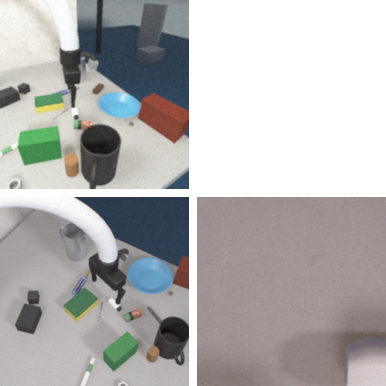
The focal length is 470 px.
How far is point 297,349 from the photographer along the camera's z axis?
15.9cm

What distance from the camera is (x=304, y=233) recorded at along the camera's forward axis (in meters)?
0.149

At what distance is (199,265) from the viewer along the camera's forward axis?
153 mm

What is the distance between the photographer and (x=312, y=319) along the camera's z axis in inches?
6.14

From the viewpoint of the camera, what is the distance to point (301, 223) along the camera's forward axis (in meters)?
0.148
